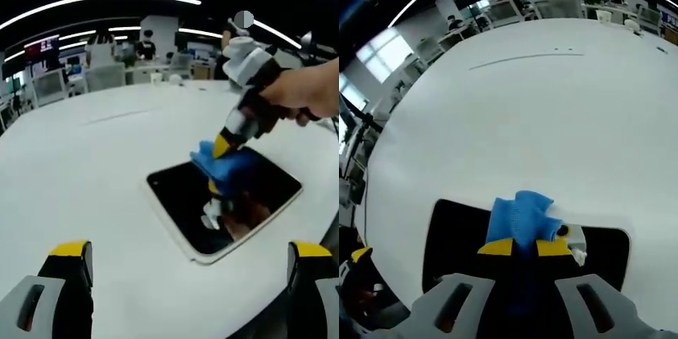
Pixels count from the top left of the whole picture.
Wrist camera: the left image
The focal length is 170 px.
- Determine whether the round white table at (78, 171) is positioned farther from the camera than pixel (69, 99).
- no
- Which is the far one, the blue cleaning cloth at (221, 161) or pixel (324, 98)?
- the blue cleaning cloth at (221, 161)
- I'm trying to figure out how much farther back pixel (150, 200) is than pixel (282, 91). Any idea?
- 8.6 cm
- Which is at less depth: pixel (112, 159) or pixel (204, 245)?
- pixel (204, 245)
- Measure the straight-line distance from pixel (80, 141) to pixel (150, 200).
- 28.5 cm
